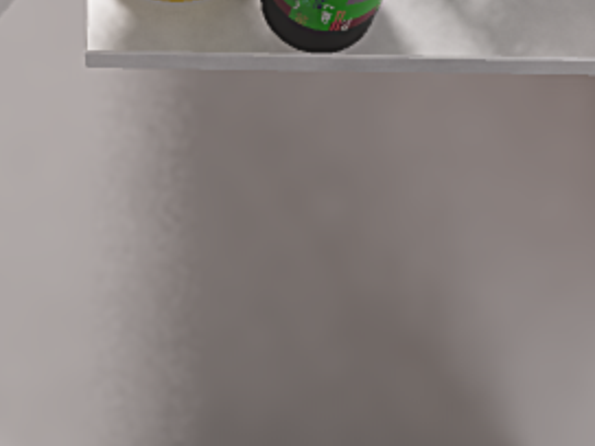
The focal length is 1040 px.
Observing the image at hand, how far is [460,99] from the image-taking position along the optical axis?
1.757m

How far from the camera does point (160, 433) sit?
1.543m

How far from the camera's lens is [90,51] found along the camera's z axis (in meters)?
0.760

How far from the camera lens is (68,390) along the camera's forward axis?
60.57 inches
